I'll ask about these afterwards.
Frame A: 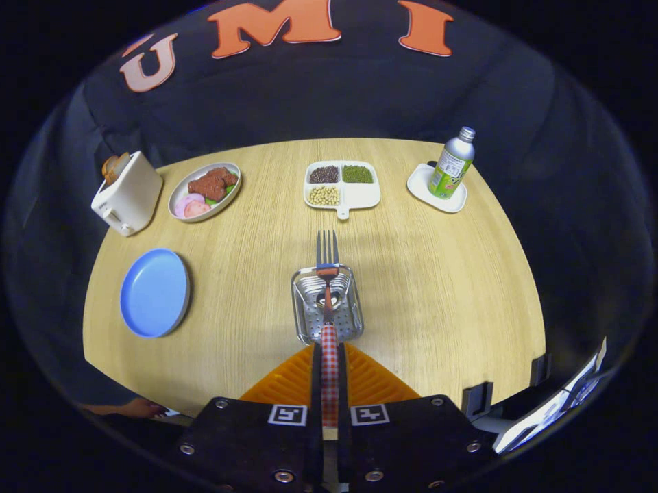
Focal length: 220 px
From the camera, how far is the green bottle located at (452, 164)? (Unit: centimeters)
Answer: Roughly 34.4 cm.
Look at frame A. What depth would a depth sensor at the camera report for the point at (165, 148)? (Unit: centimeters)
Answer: Roughly 66.2 cm.
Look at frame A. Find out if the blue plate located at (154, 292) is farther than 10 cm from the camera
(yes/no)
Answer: Yes.
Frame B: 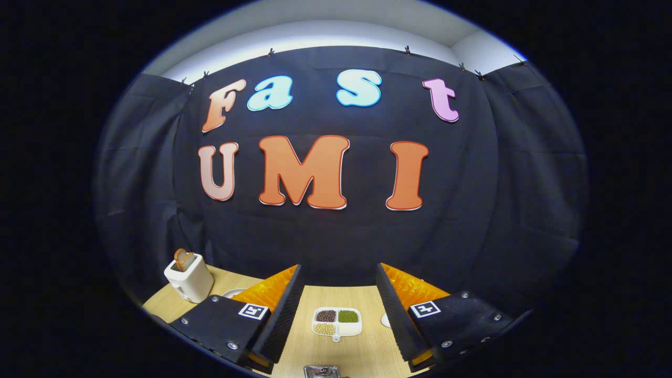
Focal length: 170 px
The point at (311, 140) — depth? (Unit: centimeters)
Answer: Roughly 61.7 cm.
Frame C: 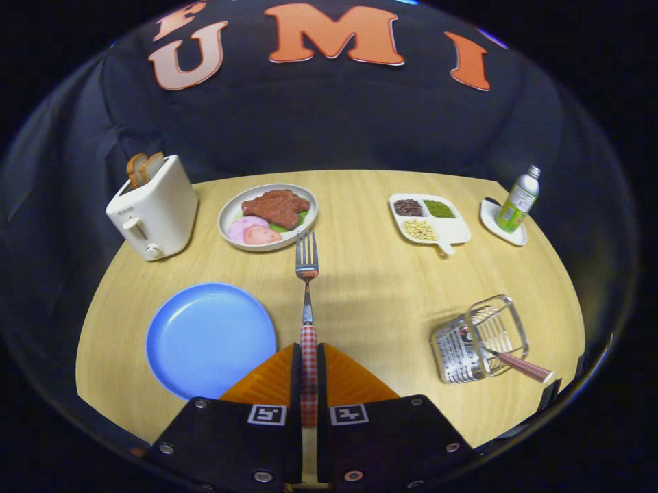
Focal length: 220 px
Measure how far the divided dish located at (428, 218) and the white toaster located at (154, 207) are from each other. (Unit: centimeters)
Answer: Roughly 52.1 cm.
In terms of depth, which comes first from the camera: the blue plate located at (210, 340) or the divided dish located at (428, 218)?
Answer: The blue plate.
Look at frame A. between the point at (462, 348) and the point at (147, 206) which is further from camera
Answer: The point at (147, 206).
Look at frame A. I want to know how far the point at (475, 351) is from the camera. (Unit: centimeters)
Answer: Roughly 26.8 cm.
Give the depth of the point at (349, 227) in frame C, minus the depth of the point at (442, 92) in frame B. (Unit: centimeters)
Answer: -11.5 cm.
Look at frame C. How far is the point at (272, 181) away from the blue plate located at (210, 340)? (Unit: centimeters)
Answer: Roughly 48.5 cm.
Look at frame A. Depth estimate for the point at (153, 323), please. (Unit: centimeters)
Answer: Roughly 31.3 cm.
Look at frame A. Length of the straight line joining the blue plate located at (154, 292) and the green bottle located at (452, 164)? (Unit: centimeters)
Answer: Roughly 64.8 cm.
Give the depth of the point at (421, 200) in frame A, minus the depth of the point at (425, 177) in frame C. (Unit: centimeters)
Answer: -14.9 cm.
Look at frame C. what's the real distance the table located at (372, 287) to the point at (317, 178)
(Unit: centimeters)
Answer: Roughly 39.2 cm.
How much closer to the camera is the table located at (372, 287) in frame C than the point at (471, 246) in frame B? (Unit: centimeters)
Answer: 34.9 cm.
